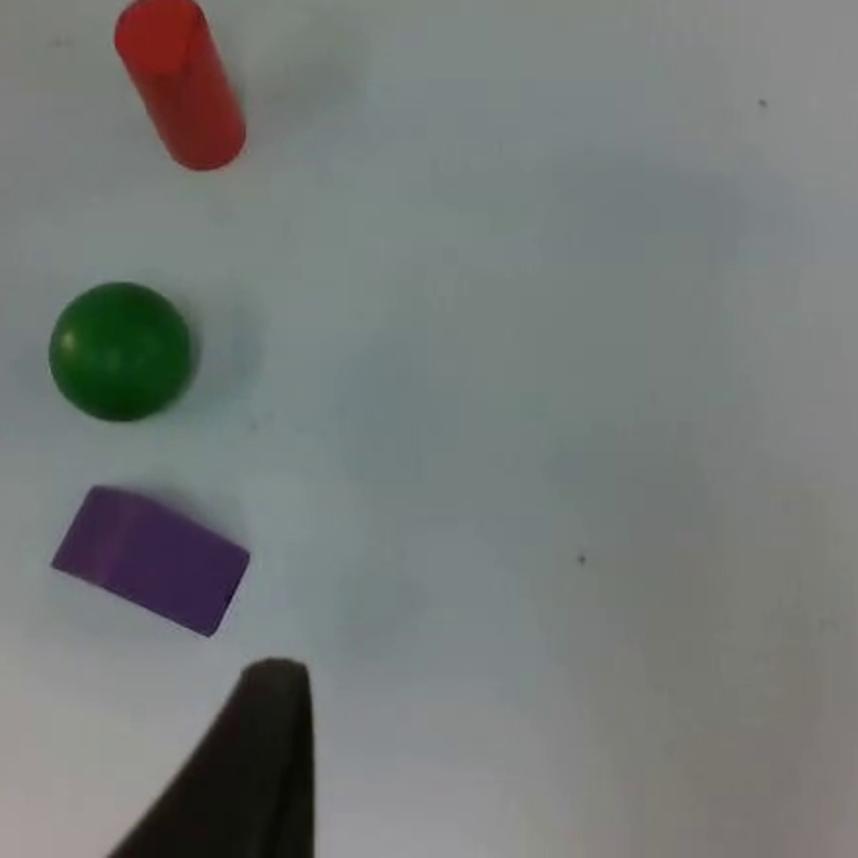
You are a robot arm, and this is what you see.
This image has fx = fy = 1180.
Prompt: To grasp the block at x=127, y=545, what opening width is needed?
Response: 2.9 cm.

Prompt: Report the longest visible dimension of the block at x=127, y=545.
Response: 5.6 cm.

